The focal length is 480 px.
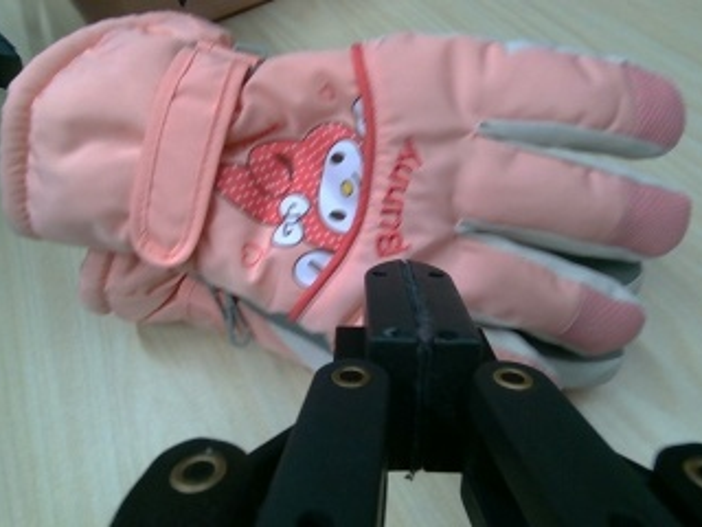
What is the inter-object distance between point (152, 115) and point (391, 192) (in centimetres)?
7.6

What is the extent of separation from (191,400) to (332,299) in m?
0.09

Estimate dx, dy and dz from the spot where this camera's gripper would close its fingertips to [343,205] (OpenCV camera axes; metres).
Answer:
(-0.012, -0.024, 0.031)

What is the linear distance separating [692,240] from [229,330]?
201 millimetres

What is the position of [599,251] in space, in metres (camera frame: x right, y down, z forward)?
(0.074, -0.004, 0.141)

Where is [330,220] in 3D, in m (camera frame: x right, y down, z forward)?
(-0.006, -0.013, 0.144)

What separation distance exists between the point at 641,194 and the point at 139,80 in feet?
0.50

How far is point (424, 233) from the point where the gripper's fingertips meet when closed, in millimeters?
32

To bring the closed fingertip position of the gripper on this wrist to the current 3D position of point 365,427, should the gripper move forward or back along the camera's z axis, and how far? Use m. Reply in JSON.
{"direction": "back", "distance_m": 0.055}

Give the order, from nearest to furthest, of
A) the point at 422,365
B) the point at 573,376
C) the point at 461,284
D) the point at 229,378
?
the point at 422,365 < the point at 461,284 < the point at 573,376 < the point at 229,378

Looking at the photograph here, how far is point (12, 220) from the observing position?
0.517ft

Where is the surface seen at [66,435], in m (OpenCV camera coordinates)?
(-0.114, 0.069, 0.191)

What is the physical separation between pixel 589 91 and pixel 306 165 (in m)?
0.09

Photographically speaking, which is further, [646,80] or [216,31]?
[216,31]

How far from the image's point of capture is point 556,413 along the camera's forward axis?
60 millimetres

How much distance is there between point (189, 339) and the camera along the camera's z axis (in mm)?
207

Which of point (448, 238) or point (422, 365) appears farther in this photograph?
point (448, 238)

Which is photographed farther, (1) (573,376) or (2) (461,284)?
(1) (573,376)

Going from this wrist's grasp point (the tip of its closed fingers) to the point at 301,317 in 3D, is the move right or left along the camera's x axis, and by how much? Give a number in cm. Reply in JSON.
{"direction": "left", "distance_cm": 2.5}

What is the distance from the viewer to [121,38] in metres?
0.15

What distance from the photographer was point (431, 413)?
7.5 centimetres

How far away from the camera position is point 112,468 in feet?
0.59

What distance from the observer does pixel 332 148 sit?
0.14 metres

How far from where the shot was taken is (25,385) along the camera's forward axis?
0.20 meters

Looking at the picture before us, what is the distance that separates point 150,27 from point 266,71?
49 mm

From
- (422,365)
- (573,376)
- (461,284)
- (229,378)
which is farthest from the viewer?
(229,378)

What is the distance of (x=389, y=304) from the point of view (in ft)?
0.28
